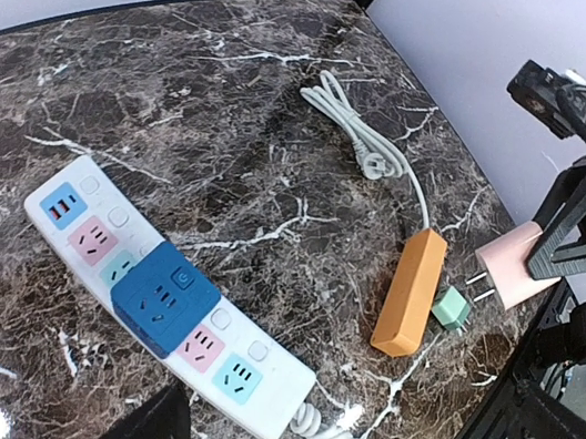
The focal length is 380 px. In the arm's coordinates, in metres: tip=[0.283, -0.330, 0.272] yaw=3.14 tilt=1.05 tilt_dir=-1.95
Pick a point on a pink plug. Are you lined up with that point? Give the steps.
Pink plug: at (502, 257)
Spot straight below the gripper: (189, 401)
Error right in the image ≈ 0.129 m
Error up in the image ≈ 0.082 m
Image right, in the arm's axes = (cos(yaw), sin(yaw)) = (cos(3.14), sin(3.14)) = (-1.000, 0.002)
Image up, in the arm's axes = (-sin(yaw), cos(yaw)) = (-0.002, -1.000)
Move = error right · image right + error up · image up = 0.129 · (-1.000, 0.002) + 0.082 · (-0.002, -1.000) = (-0.129, -0.082) m
Goal = tip + move = (0.283, -0.330) + (-0.129, -0.082) = (0.154, -0.412) m
Distance to move = √((-0.129)² + (-0.082)²) = 0.153 m
Lined up (within 0.02 m)? 0.153 ≥ 0.02, so no
